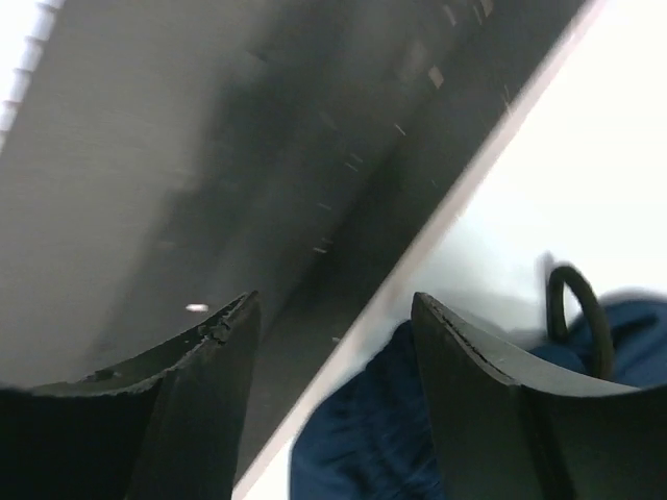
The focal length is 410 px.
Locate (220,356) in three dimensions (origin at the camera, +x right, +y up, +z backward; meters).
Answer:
(-0.028, -0.025, -0.098)

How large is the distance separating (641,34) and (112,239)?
21.1 cm

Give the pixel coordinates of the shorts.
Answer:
(365,449)

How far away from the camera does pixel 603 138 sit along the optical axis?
0.164 m

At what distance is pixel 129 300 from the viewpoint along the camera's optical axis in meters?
0.160

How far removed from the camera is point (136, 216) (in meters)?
0.148

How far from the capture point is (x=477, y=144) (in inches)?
6.38

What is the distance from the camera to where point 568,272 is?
0.174 m

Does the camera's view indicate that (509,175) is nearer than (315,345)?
Yes

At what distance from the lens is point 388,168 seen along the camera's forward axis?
15.9 cm

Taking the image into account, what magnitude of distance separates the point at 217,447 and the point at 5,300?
11.5 cm

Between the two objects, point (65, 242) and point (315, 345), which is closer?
point (65, 242)

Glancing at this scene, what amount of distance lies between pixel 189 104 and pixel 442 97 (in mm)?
91

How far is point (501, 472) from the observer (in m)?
0.069

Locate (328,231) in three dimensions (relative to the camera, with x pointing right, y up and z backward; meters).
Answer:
(-0.004, 0.008, -0.165)

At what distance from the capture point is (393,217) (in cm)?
16.9

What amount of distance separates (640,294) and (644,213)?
0.043m

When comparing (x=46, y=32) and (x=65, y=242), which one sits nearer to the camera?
(x=46, y=32)
